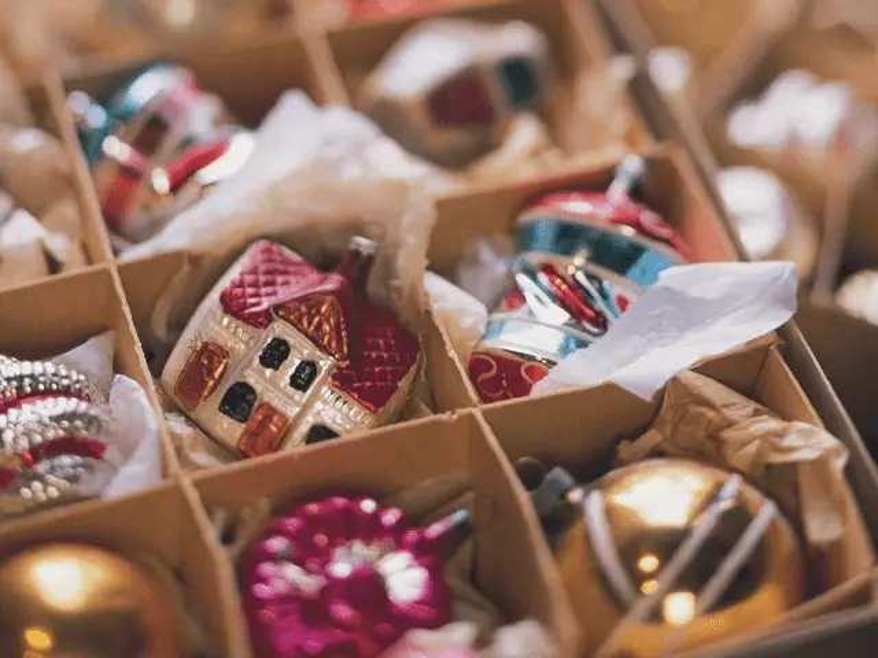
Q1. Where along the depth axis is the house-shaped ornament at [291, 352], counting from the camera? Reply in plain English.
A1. 43.9 cm.

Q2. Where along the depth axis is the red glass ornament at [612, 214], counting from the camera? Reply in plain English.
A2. 46.8 cm.

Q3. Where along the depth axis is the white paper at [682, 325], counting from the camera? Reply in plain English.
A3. 45.0 cm.

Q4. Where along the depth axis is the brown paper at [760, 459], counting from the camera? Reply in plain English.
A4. 43.1 cm.

